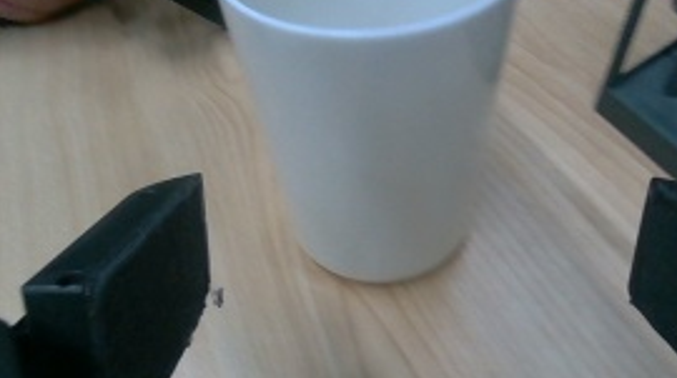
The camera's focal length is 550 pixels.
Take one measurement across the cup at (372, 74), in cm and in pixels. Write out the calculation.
Actual size ≈ 6.2 cm
Edges: (235, 43), (491, 102)
Apparent size = √((491 − 235)² + (102 − 43)²) = 263 px
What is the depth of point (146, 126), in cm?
23.9
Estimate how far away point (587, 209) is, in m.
0.20
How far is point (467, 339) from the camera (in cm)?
16.8
